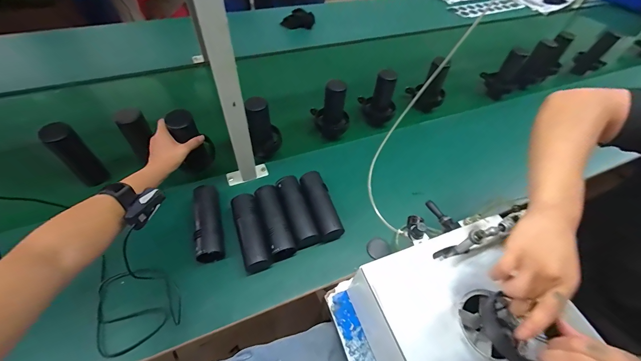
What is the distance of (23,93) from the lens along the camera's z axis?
0.915m

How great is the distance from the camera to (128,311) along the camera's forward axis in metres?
0.526

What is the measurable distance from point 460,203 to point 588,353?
1.692 ft

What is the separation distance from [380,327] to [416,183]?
447 millimetres

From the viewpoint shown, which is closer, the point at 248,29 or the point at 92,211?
the point at 92,211

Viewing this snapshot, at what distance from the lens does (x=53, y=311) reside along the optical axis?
518mm

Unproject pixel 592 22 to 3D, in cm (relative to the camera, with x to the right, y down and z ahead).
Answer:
(160.0, -92.6, 164.9)

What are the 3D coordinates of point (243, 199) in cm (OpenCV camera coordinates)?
(-16.9, 4.1, 61.8)

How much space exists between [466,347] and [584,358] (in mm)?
130

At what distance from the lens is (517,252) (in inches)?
14.85

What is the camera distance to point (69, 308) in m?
0.528

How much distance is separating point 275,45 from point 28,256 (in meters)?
1.153

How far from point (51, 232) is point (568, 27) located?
7.860ft

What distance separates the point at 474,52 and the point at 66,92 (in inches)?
75.94

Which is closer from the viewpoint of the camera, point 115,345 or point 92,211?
point 92,211

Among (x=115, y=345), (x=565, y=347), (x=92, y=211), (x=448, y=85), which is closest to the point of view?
(x=565, y=347)

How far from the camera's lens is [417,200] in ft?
2.793

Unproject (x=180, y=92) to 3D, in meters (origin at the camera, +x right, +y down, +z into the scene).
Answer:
(-0.551, -0.345, 1.105)

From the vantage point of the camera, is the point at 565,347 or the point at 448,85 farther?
the point at 448,85

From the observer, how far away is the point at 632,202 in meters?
0.577

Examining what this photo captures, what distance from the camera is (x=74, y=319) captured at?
20.60 inches

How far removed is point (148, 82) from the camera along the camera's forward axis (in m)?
1.012

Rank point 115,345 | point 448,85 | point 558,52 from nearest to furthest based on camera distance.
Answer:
point 115,345 < point 558,52 < point 448,85
